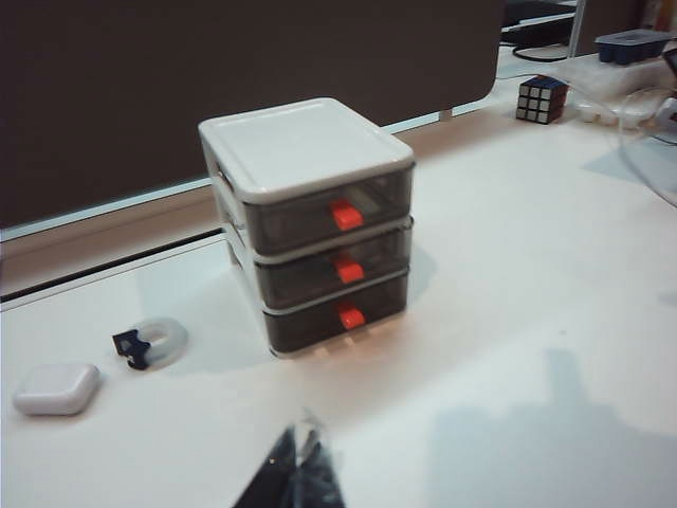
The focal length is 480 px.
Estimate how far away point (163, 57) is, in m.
0.57
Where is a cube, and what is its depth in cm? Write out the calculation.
Position in the image: (540, 97)
Edges: (538, 123), (545, 76)
Size in pixels = √((545 − 538)² + (123 − 76)²) = 48 px
Actual size ≈ 7.7 cm
Depth = focal length × actual size ÷ size in pixels = 480 × 7.7 ÷ 48 = 77.0 cm
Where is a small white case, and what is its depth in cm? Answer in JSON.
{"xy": [58, 388], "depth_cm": 36.2}
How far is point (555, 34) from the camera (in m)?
1.28
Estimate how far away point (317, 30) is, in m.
0.64
